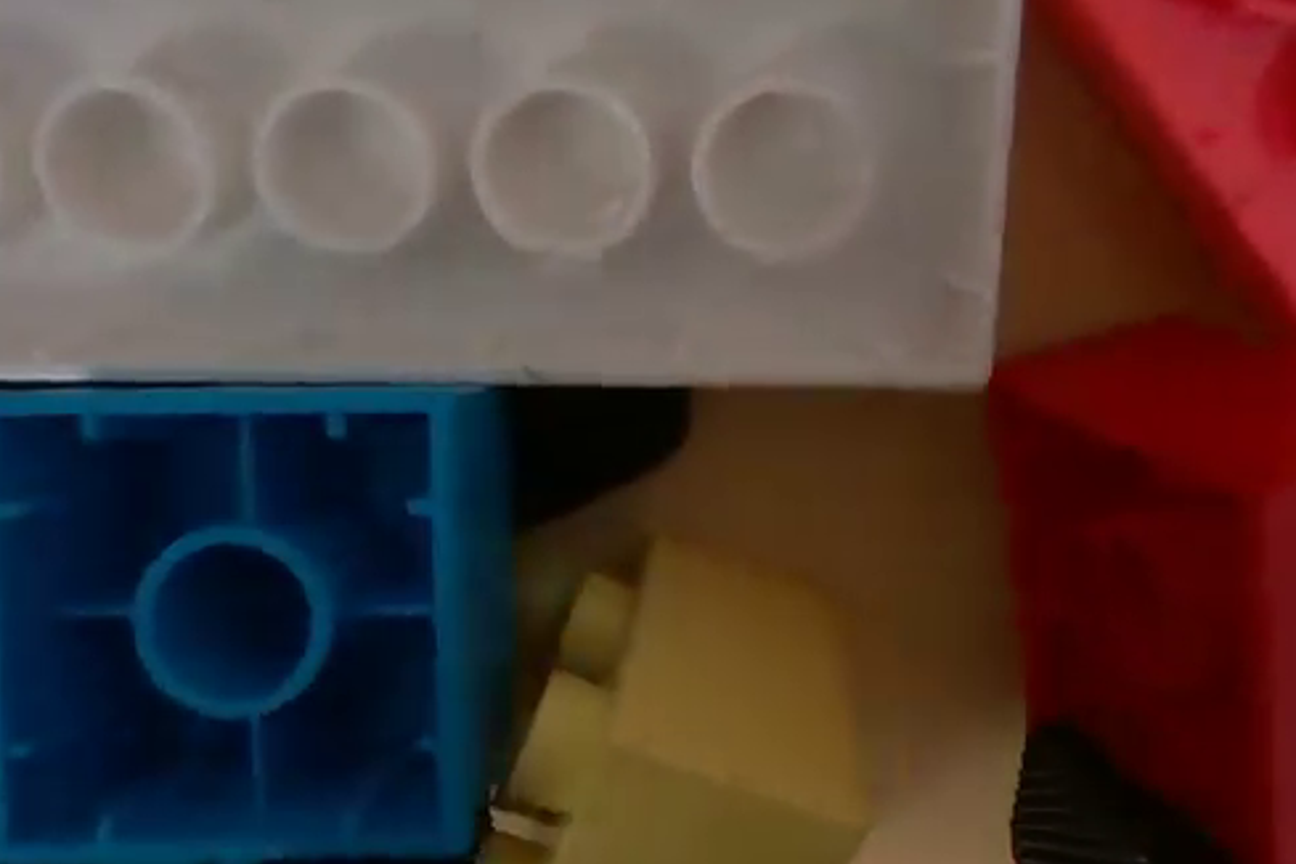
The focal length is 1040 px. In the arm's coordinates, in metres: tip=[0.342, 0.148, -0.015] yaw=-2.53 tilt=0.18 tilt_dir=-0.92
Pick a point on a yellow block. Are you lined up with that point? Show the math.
Yellow block: at (701, 804)
Where the gripper would land: (756, 788)
Gap right in the picture ≈ -0.004 m
Gap up in the picture ≈ 0.016 m
Picture right, in the arm's axes = (cos(yaw), sin(yaw)) = (cos(-2.53), sin(-2.53)) = (-0.819, -0.574)
Picture up, in the arm's axes = (-sin(yaw), cos(yaw)) = (0.574, -0.819)
Move = gap right × picture right + gap up × picture up = -0.004 × (-0.819, -0.574) + 0.016 × (0.574, -0.819) = (0.012, -0.011) m
Goal = tip + move = (0.342, 0.148) + (0.012, -0.011) = (0.354, 0.137) m
Length of the move = √(0.012² + (-0.011)²) = 0.016 m
Lined up (within 0.02 m)? 0.016 < 0.02, so yes
